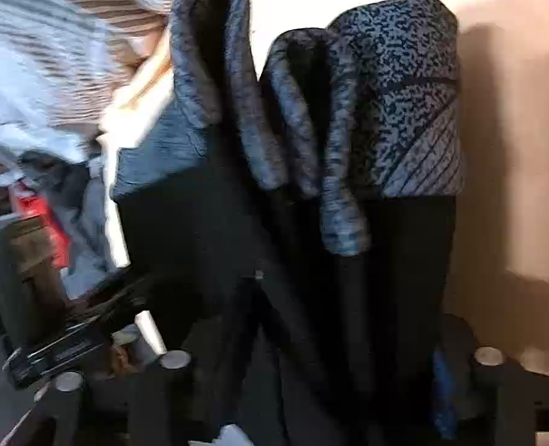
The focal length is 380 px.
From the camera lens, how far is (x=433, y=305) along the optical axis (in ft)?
0.27

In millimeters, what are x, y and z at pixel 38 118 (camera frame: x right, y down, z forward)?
(-423, -168, 549)

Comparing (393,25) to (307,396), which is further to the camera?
(307,396)

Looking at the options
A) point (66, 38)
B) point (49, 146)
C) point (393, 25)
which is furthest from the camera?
point (49, 146)

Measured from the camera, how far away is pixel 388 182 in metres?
0.08

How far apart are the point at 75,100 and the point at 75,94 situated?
0.079 ft

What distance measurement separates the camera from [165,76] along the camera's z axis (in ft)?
1.27

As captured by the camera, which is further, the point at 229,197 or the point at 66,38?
the point at 66,38

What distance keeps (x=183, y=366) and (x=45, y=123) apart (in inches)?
26.20

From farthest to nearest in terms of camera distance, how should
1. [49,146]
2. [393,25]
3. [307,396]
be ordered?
[49,146] > [307,396] > [393,25]

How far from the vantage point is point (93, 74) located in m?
0.44

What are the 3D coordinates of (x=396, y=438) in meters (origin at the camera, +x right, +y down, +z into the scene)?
(0.032, 0.062, 0.090)

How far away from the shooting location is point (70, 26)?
1.077 feet

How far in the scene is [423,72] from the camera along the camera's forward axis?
0.240 feet

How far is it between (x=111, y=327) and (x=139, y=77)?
33.6 centimetres

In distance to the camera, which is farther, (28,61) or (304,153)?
(28,61)

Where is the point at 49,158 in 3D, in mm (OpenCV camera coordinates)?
(-597, -152, 849)

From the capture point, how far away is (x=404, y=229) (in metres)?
0.08

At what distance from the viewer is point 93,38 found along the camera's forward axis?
0.35 m

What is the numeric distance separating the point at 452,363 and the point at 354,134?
58 mm

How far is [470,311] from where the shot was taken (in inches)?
5.09

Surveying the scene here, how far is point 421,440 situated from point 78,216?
1125 millimetres

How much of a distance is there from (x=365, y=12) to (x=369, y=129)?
0.03 meters
